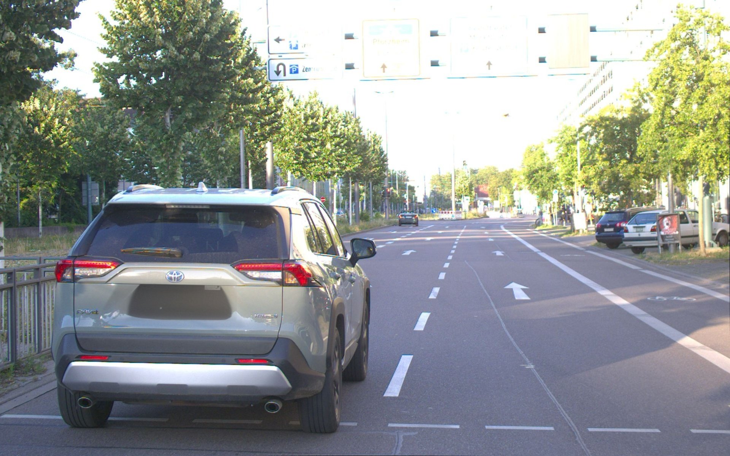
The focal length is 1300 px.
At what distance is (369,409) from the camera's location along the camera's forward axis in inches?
412

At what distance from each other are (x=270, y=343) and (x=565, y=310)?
14.1 m

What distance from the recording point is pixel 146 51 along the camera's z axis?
27.3m

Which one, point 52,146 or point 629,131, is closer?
point 629,131

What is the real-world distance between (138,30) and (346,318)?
1997 centimetres

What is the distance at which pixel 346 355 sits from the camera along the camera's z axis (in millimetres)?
8768

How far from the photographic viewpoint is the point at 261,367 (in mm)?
7446

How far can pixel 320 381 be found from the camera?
7.66m

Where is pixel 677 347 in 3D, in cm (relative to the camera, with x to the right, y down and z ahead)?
(374, 147, 1545)

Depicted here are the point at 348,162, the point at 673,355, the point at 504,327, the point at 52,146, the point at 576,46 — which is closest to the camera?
the point at 673,355

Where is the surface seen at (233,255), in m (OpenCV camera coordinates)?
(-0.91, 0.22, 9.16)

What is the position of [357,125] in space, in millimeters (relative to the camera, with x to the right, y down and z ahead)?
(-294, -5782, 77701)

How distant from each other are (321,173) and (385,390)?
46222 mm

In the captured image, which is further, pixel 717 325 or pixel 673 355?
pixel 717 325

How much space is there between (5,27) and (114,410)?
10.2m

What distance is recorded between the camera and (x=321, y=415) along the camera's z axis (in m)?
7.87

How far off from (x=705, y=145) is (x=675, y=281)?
699cm

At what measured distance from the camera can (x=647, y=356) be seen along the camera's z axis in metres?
14.6

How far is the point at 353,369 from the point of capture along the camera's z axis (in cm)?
945

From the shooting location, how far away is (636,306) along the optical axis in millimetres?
21588

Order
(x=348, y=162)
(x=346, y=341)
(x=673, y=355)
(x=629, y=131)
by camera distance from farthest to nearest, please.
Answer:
(x=348, y=162)
(x=629, y=131)
(x=673, y=355)
(x=346, y=341)

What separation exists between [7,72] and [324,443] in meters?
10.7

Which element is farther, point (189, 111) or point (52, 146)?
point (52, 146)
